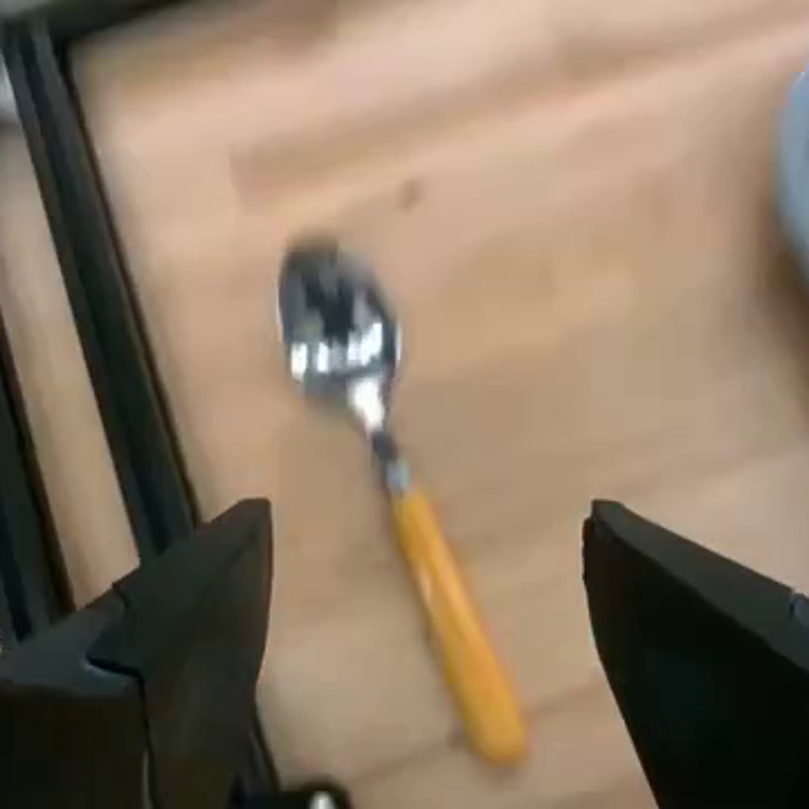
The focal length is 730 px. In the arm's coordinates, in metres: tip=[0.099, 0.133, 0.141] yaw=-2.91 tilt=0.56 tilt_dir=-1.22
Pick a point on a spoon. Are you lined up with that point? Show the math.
Spoon: pixel (335, 313)
Spot straight below the gripper: (442, 554)
Gap right in the picture ≈ -0.039 m
Gap up in the picture ≈ 0.092 m
Picture right, in the arm's axes = (cos(yaw), sin(yaw)) = (cos(-2.91), sin(-2.91)) = (-0.973, -0.230)
Picture up, in the arm's axes = (-sin(yaw), cos(yaw)) = (0.230, -0.973)
Move = gap right × picture right + gap up × picture up = -0.039 × (-0.973, -0.230) + 0.092 × (0.230, -0.973) = (0.059, -0.081) m
Goal = tip + move = (0.099, 0.133) + (0.059, -0.081) = (0.158, 0.052) m
Distance to move = √(0.059² + (-0.081)²) = 0.100 m
Lined up (within 0.02 m)? 0.100 ≥ 0.02, so no
